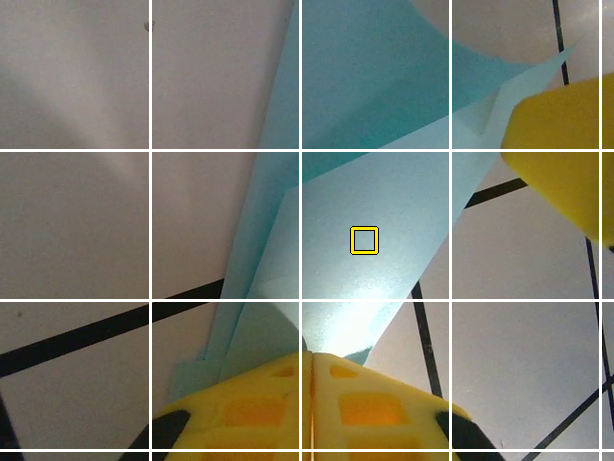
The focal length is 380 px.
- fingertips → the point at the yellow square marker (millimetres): 36
